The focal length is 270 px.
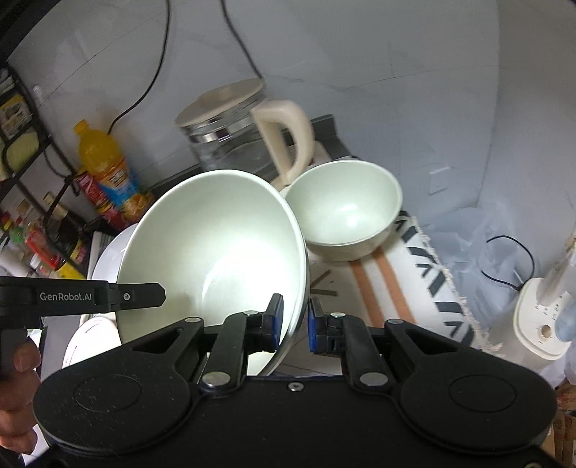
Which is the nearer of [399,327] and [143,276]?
[399,327]

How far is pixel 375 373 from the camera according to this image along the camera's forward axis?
58 mm

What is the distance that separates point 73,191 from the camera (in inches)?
18.26

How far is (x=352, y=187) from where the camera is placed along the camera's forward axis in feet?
1.263

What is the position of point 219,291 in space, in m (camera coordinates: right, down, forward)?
(-0.058, 0.042, 0.198)

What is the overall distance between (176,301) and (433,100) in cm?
71.2

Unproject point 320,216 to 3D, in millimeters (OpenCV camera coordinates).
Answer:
(39, -32, 407)

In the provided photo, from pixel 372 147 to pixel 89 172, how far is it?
661 mm

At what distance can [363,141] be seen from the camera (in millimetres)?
622

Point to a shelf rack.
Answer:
(25, 187)

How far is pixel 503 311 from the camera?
614 mm

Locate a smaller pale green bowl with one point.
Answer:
(344, 212)

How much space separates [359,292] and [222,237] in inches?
7.77

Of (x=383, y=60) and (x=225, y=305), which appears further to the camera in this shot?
(x=383, y=60)

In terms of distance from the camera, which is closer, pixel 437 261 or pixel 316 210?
pixel 437 261

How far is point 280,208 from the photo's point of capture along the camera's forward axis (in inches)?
5.67

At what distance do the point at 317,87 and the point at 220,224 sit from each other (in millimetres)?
446

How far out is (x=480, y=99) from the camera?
0.571 metres

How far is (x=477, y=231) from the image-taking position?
77.8 cm
